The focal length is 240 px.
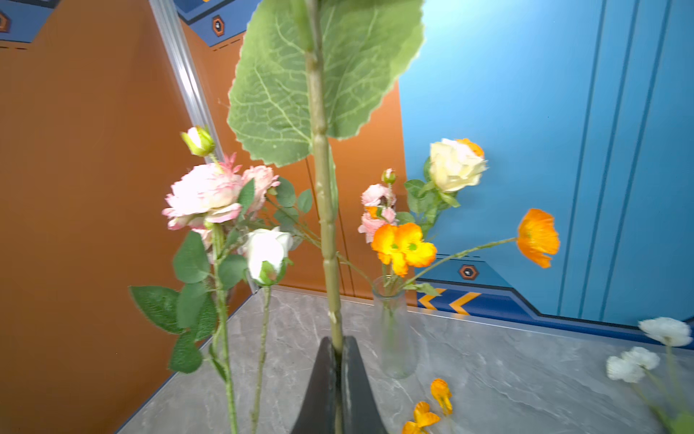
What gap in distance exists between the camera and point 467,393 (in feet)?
1.569

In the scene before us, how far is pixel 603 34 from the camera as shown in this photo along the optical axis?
1.275 ft

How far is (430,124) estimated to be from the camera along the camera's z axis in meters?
0.537

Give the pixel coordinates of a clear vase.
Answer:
(392, 330)

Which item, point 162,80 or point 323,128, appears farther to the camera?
point 162,80

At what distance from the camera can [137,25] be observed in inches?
24.95

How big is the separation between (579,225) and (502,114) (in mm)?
265

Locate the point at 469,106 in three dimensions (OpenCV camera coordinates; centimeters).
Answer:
(26.7, -19.7, 49.6)

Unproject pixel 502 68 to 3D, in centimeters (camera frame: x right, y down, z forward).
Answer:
(30.6, -24.6, 45.2)

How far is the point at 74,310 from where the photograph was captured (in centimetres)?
52.8

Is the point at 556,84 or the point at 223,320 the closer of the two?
the point at 223,320

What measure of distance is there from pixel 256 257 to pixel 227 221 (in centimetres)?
4.6

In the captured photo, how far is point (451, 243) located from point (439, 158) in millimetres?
382

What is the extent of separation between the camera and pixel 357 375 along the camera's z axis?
0.238 feet

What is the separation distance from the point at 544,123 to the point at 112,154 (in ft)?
3.095

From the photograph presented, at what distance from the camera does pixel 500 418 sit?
432 mm

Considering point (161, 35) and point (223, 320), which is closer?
point (223, 320)

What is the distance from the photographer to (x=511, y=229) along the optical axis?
549 millimetres
